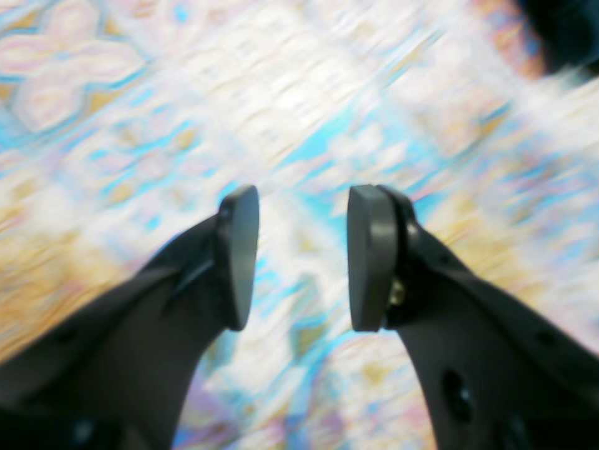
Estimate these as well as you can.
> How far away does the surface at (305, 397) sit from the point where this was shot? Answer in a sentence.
In camera coordinates, the surface at (305, 397) has a depth of 16.7cm.
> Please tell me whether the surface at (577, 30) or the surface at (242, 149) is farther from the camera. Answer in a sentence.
Comparing the surface at (242, 149) and the surface at (577, 30), the more distant object is the surface at (577, 30).
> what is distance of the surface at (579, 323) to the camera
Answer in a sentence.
The photo places the surface at (579, 323) at a depth of 19.7cm.
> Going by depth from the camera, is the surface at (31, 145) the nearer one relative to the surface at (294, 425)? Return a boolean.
False
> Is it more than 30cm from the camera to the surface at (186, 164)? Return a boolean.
False
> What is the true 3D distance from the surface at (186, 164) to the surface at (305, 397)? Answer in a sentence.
Taking depth into account, the surface at (186, 164) and the surface at (305, 397) are 13.9cm apart.
